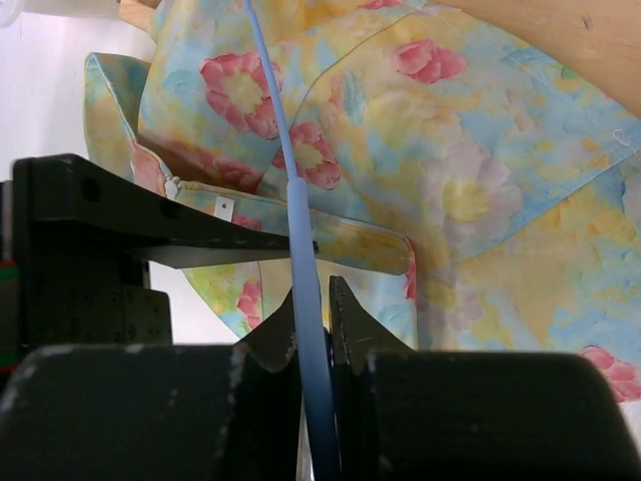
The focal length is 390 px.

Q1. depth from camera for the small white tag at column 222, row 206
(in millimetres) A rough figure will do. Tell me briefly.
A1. Roughly 242 mm.

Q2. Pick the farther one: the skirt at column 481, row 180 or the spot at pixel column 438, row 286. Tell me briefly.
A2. The spot at pixel column 438, row 286 lies farther out.

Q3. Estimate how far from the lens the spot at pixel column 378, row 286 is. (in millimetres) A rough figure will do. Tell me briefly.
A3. Around 216 mm.

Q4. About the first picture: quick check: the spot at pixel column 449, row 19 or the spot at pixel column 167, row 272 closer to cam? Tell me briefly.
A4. That's the spot at pixel column 449, row 19.

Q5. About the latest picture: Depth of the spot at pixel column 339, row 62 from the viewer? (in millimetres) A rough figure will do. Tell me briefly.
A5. The camera is 196 mm from the spot at pixel column 339, row 62.

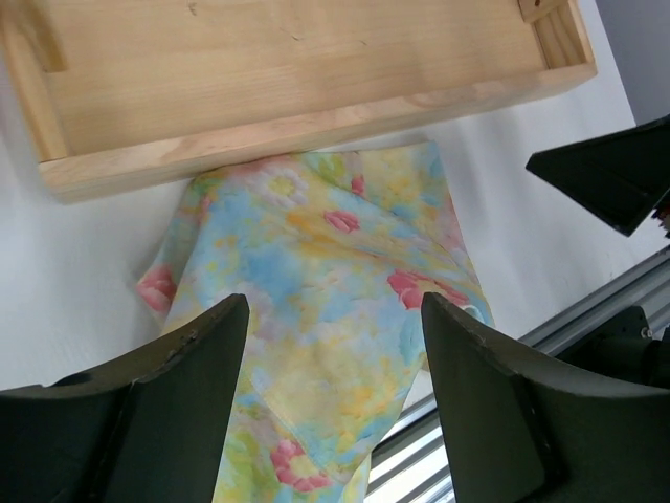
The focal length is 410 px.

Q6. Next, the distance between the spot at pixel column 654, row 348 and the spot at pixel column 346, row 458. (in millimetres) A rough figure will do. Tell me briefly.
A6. About 364 mm, straight-line.

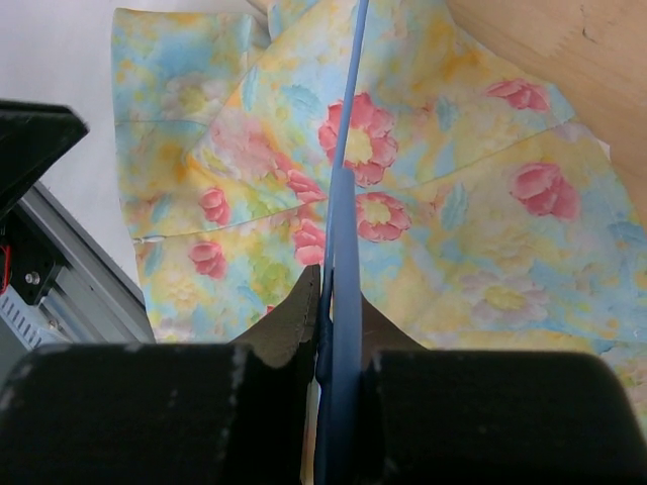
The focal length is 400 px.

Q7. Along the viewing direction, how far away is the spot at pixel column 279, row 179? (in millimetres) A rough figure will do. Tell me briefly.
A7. It's roughly 288 mm from the lens.

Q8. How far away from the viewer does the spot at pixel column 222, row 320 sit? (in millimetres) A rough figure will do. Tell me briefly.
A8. Estimated at 309 mm.

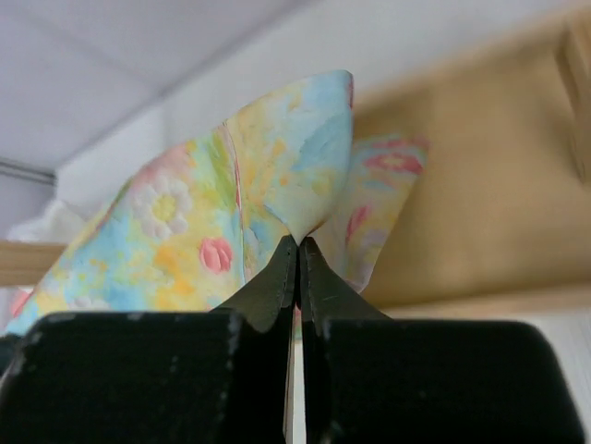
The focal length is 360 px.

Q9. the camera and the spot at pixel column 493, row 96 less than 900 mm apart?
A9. Yes.

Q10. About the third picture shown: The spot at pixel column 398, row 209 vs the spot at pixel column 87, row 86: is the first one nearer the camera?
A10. Yes.

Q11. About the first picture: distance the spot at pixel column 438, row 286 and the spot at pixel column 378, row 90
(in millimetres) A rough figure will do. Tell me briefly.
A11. Best guess: 107 mm.

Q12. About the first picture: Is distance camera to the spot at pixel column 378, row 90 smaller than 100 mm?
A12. No.

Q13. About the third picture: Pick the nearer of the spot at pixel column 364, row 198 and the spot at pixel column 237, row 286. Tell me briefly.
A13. The nearer one is the spot at pixel column 364, row 198.

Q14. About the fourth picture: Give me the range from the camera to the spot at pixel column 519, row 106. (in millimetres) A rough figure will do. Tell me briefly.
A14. 366 mm from the camera.

